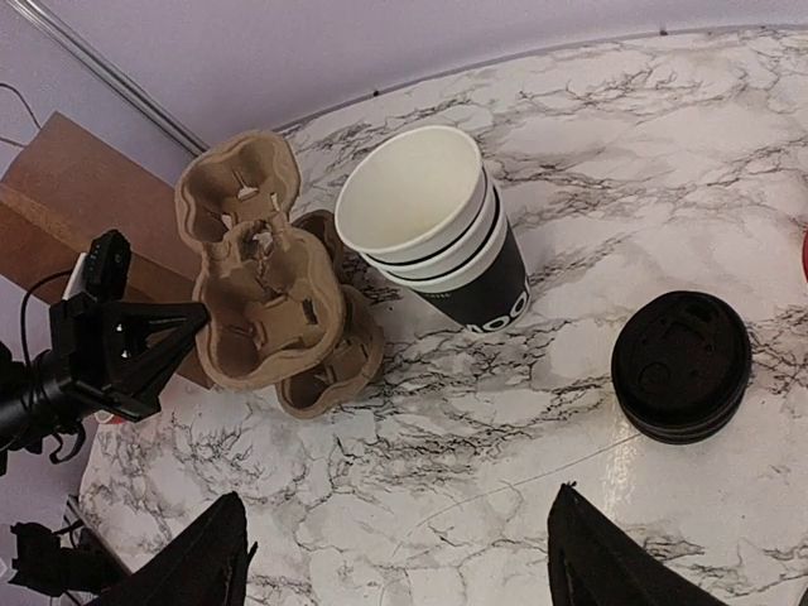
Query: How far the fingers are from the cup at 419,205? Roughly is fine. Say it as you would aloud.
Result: Eight inches.
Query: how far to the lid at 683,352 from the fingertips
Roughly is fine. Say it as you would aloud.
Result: Eight inches.
